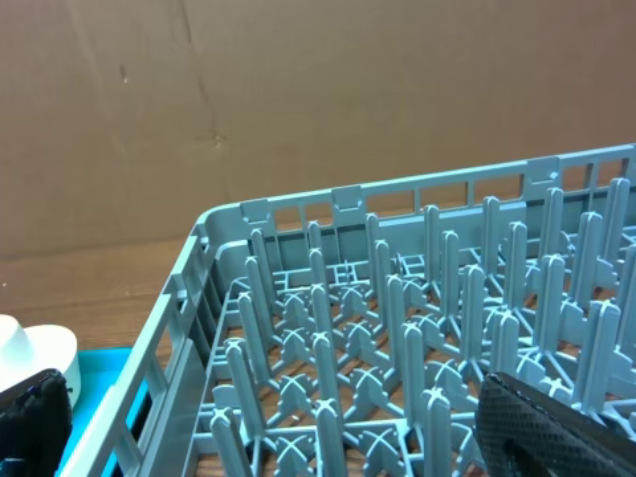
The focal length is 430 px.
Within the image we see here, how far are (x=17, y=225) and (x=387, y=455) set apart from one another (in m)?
0.66

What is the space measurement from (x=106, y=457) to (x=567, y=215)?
0.45 meters

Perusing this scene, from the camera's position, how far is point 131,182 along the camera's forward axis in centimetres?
60.4

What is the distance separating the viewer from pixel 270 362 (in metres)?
0.39

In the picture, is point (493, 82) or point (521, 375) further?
point (493, 82)

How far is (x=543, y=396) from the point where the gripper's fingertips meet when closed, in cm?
5.3

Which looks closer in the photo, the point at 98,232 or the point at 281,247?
the point at 281,247

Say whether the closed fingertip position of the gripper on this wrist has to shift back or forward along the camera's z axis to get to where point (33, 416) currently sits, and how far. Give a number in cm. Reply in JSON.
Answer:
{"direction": "back", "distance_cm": 1.8}

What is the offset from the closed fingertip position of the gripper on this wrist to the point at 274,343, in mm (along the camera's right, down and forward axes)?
(-30, 64, 306)

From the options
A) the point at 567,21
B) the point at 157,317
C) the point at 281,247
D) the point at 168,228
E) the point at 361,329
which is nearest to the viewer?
the point at 157,317

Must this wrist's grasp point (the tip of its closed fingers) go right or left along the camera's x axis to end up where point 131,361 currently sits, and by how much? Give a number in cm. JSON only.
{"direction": "left", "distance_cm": 9.9}

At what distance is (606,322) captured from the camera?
0.893 feet

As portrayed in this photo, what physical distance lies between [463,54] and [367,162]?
0.17m

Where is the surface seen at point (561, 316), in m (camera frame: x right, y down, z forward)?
(0.186, 0.060, 0.352)

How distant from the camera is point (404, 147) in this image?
589 mm

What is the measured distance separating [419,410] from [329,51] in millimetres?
425

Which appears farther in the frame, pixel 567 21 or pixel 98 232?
pixel 98 232

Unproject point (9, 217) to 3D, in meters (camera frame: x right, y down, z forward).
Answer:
(-0.487, -0.033, 0.628)

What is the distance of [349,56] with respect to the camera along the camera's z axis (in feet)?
1.76

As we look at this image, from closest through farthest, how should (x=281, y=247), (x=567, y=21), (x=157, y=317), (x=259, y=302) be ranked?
(x=157, y=317)
(x=259, y=302)
(x=281, y=247)
(x=567, y=21)

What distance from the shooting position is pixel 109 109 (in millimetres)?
556

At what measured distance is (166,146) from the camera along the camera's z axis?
1.909 feet

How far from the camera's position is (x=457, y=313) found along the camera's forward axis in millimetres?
394

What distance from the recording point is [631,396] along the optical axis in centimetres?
29.8

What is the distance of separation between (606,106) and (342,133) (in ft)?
1.07

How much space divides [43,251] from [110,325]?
305 mm

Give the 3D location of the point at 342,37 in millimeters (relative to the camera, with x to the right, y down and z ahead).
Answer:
(29, -244, 526)
